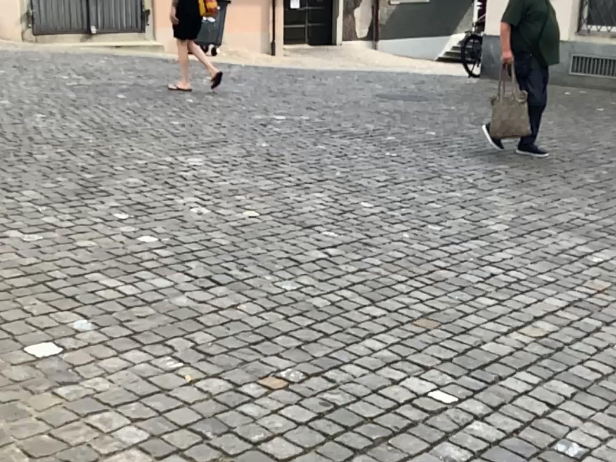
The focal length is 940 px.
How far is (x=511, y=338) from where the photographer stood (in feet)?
12.6

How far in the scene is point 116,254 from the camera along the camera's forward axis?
4.49 meters

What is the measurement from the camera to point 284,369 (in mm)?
3348

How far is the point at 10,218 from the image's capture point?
4.96m

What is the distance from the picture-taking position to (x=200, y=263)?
4465 millimetres

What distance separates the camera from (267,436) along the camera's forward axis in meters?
2.85

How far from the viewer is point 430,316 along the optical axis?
4.02 metres

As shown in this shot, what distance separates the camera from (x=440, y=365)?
11.5 ft

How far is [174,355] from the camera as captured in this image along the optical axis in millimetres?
3379
